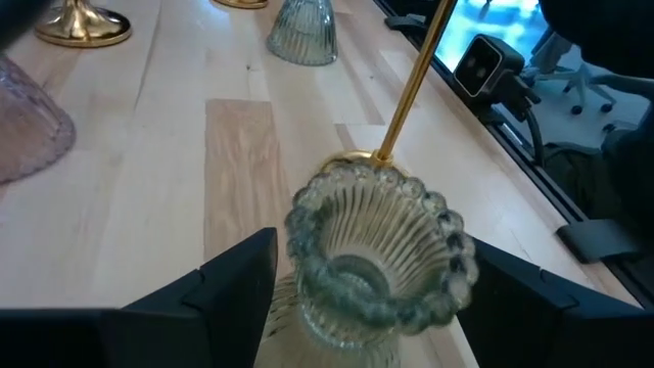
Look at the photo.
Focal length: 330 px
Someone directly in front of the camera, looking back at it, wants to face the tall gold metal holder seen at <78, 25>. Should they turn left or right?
right
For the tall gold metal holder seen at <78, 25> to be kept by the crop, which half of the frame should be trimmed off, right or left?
right
